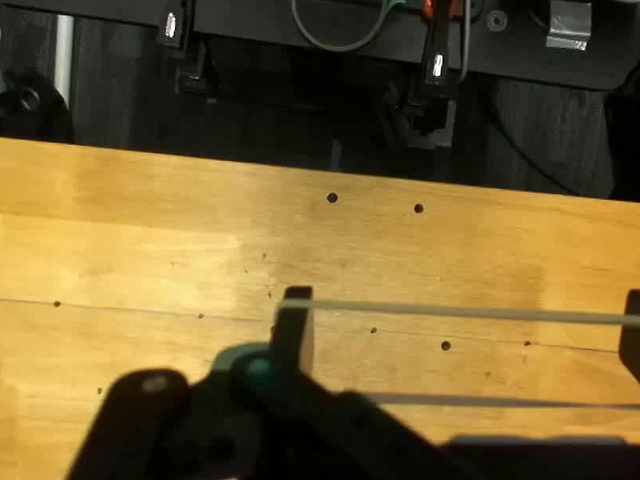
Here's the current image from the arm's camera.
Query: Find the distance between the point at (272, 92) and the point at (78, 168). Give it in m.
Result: 0.873m.
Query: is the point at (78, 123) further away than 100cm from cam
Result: Yes.
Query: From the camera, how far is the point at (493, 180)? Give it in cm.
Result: 144.3cm.
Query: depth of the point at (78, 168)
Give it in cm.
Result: 53.9cm.
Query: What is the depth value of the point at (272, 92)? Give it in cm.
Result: 135.9cm.
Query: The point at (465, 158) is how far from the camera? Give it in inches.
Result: 56.6in.
